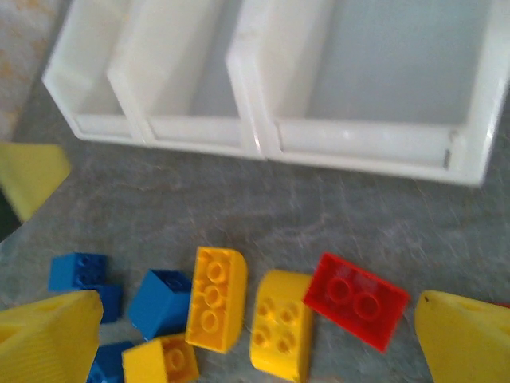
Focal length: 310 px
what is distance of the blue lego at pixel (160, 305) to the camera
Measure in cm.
21.7 centimetres.
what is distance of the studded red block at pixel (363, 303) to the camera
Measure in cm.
16.3 centimetres.
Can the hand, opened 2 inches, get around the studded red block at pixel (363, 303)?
Yes.
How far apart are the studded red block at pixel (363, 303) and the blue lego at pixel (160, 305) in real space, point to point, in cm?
13.6 centimetres.
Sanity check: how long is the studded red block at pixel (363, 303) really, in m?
0.047 metres.
